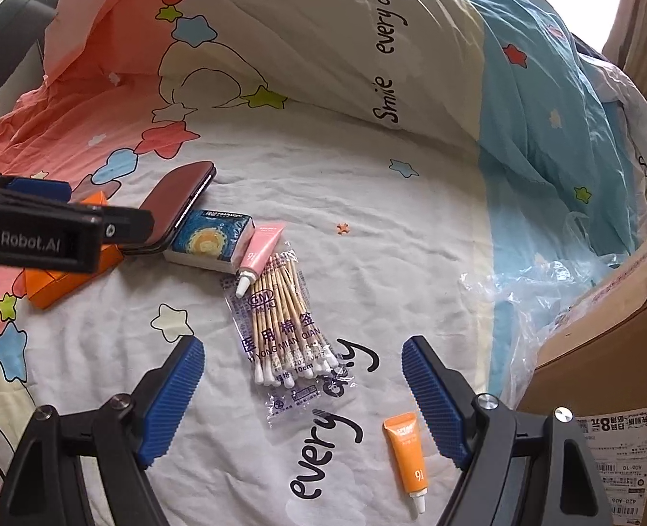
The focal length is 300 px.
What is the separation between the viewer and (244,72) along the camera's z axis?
33.7 cm

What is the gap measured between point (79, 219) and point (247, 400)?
0.15 metres

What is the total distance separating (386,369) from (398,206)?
160 mm

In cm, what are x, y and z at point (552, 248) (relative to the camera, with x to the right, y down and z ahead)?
(29.3, -1.8, 29.5)

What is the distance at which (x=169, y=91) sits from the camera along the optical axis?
1.176 feet

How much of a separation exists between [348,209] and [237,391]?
18.3 cm

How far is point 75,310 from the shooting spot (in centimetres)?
17.6

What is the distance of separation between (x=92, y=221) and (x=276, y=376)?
140 mm

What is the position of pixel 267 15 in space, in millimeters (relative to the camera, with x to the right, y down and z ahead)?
(-62, -303, 265)

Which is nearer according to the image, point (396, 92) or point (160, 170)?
point (160, 170)

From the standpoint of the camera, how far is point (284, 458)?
0.16 meters

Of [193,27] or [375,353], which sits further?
[193,27]

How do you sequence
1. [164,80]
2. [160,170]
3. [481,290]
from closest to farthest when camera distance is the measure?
[481,290], [160,170], [164,80]

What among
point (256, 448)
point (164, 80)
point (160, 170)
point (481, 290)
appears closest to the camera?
point (256, 448)

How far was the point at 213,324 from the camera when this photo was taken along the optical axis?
0.20m

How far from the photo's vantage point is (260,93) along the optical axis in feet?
1.22

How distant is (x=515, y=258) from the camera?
27.6 centimetres

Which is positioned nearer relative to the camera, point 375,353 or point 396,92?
point 375,353

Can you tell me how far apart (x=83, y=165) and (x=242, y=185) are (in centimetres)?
21.9

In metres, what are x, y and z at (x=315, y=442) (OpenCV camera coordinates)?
(-0.003, 0.115, 0.165)

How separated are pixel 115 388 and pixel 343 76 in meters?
0.39

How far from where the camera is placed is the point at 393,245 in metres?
0.26

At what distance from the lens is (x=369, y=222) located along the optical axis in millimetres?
269
